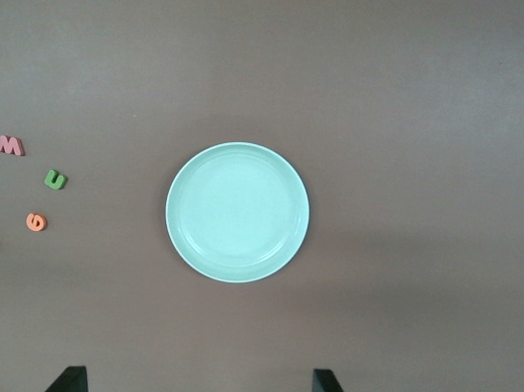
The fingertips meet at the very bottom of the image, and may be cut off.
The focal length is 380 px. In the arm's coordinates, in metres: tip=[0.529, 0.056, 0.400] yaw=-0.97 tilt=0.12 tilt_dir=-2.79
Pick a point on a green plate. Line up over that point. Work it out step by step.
Green plate: pixel (236, 212)
Going straight down, the gripper lands at: (226, 215)
Offset right in the picture ~ 0.015 m
Offset up in the picture ~ 0.004 m
Picture right, in the arm's axes = (cos(yaw), sin(yaw)) = (cos(-0.97), sin(-0.97)) = (0.565, -0.825)
Picture up, in the arm's axes = (-sin(yaw), cos(yaw)) = (0.825, 0.565)
Move = offset right * picture right + offset up * picture up = 0.015 * (0.565, -0.825) + 0.004 * (0.825, 0.565) = (0.012, -0.010) m
New position = tip + move = (0.529, 0.056) + (0.012, -0.010) = (0.541, 0.046) m
Distance to move = sqrt(0.012**2 + (-0.010)**2) = 0.016 m
Lined up before moving (within 0.02 m)? 0.016 < 0.02, so yes
